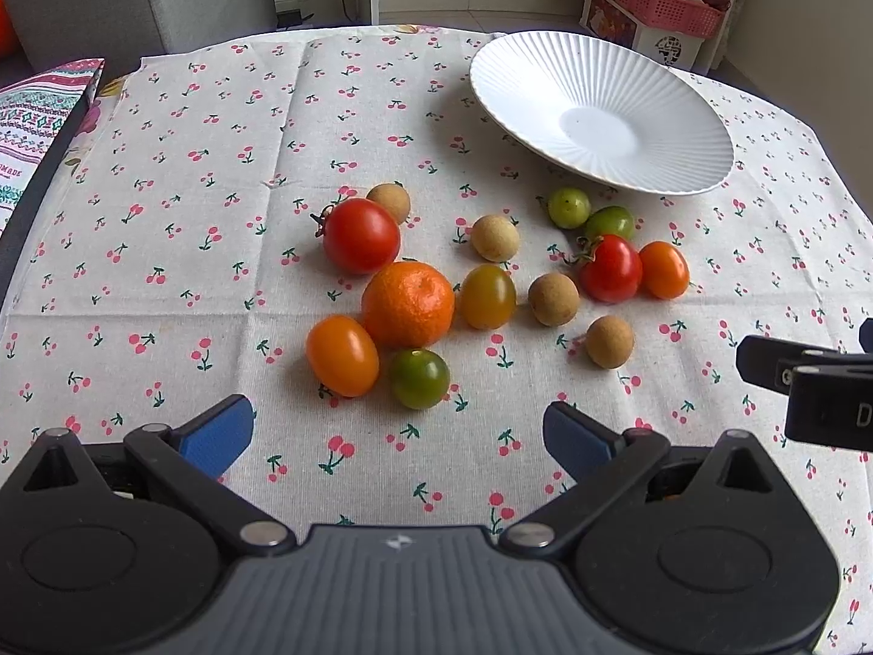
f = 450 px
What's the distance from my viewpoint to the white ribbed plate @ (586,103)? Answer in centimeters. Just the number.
32.9
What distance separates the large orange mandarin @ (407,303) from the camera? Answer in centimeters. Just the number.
19.7
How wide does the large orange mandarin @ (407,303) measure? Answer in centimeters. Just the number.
4.2
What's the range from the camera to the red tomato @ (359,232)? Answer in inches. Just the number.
8.7
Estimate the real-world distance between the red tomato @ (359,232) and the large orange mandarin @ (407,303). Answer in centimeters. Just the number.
4.8
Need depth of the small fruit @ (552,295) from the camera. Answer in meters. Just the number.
0.213
